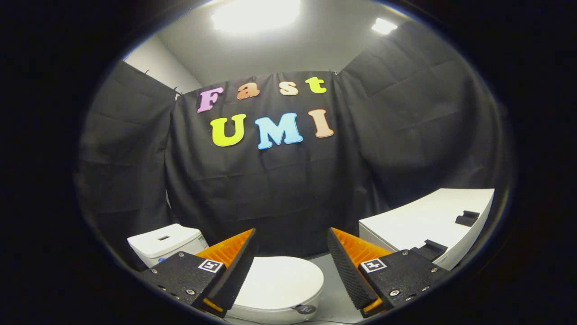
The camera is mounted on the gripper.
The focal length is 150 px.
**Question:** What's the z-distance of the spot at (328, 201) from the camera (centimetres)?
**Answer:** Around 120.0 cm.

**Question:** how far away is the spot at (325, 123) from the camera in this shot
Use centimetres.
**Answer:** I'd estimate 130.7 cm.

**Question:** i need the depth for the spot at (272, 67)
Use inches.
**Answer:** 77.0 in or so.

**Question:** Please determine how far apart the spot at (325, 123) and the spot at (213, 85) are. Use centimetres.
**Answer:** My estimate is 130.7 cm.

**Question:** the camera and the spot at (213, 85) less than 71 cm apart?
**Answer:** No.

